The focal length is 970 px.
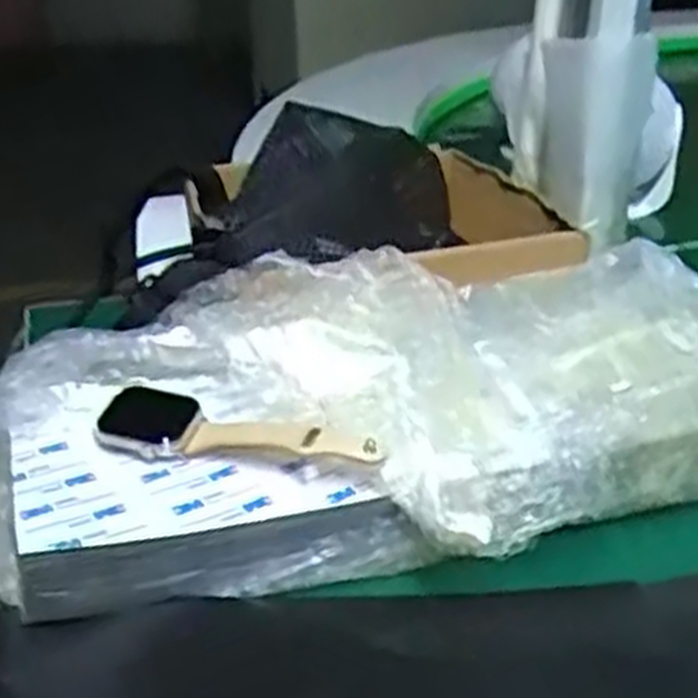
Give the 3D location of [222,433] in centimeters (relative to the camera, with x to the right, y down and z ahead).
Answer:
(-5.5, 3.7, 42.2)

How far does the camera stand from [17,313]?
0.65 metres

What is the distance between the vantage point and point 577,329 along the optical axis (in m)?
0.49

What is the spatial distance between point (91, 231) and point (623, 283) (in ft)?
1.35

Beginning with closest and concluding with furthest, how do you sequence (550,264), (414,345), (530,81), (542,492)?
(542,492) < (414,345) < (550,264) < (530,81)

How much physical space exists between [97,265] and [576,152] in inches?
15.33

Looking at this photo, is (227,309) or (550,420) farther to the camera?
(227,309)

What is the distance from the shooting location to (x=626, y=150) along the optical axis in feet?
2.06

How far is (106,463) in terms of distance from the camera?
0.41 metres

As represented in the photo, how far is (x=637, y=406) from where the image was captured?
0.41m

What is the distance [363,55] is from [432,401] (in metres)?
1.07

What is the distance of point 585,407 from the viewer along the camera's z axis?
40.9cm

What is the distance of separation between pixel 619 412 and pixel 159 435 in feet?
0.65

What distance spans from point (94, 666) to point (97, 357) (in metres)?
0.15

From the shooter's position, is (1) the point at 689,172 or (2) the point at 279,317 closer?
(2) the point at 279,317

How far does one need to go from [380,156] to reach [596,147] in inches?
6.62

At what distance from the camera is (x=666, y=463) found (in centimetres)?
42.4

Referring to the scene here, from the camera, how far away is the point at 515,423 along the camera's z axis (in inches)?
17.06

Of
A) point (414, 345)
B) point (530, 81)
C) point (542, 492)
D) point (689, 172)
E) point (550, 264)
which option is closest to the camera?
point (542, 492)

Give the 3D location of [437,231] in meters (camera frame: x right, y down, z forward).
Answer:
(0.051, -0.068, 0.571)

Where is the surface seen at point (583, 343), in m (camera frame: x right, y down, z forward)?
(0.118, -0.003, 0.487)

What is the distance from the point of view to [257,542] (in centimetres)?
38.6

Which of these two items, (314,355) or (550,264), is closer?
(314,355)
